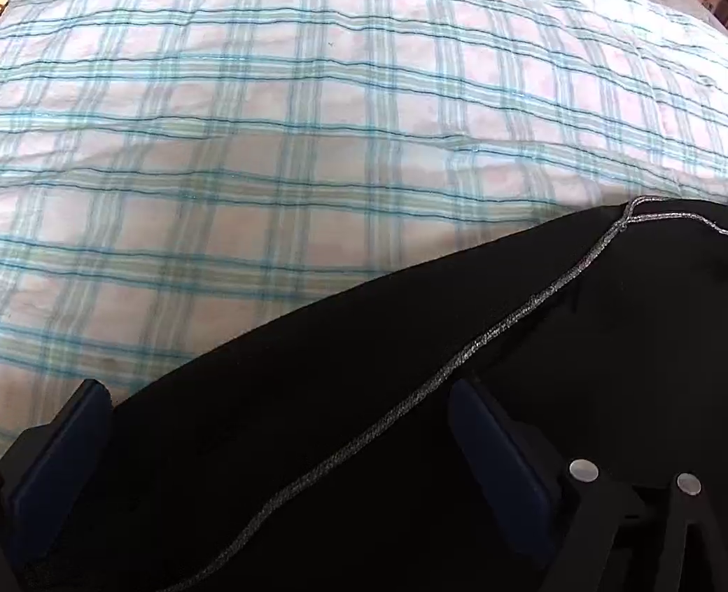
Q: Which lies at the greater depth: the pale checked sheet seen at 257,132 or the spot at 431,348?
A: the pale checked sheet seen at 257,132
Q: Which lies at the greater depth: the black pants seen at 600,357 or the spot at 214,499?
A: the black pants seen at 600,357
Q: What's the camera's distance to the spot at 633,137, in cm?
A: 19.0 cm
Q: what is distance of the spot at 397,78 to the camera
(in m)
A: 0.172 m
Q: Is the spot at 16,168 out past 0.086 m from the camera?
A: yes
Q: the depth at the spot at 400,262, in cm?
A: 14.3 cm
